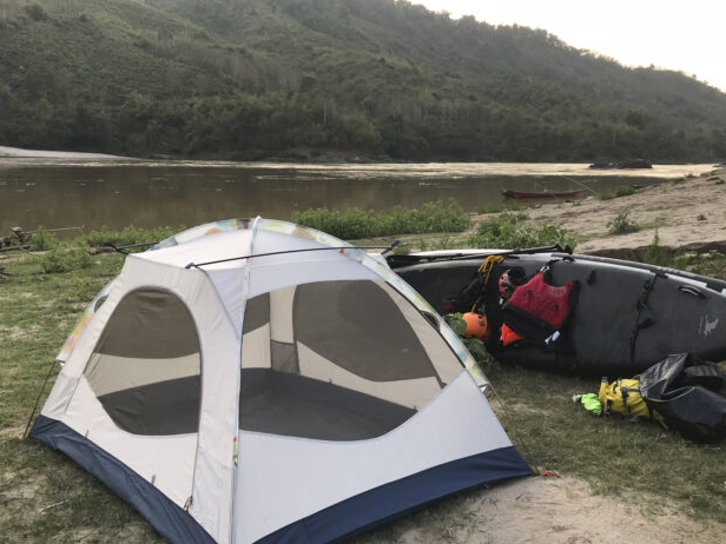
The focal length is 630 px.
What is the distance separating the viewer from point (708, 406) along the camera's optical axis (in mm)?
4169

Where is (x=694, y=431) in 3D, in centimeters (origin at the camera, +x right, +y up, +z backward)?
(223, -107, -417)

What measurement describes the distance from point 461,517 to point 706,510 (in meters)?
1.36

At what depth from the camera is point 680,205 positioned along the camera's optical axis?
15292 mm

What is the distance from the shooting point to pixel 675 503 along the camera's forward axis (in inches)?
139

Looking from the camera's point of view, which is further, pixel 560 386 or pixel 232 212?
pixel 232 212

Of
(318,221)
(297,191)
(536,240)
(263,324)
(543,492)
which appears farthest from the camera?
(297,191)

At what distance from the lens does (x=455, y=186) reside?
4169 cm

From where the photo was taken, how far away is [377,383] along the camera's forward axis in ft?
14.4

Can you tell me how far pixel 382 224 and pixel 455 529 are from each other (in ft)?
41.2

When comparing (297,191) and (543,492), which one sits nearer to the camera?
(543,492)

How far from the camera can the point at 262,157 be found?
77665 millimetres

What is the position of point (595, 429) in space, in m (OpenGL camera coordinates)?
(1.70, -1.15, -4.55)

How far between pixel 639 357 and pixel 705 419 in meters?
1.09

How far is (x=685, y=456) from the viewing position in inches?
159

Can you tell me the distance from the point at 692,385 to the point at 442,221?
1149 centimetres

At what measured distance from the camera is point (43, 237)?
567 inches

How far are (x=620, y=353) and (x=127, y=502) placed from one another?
3947 millimetres

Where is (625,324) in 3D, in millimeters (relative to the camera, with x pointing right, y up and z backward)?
(2240, -448, -5350)

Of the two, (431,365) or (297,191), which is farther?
(297,191)

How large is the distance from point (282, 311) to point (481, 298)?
222 cm

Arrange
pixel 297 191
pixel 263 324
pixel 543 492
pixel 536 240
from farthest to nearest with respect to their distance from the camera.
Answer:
1. pixel 297 191
2. pixel 536 240
3. pixel 263 324
4. pixel 543 492

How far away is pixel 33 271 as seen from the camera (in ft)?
36.8
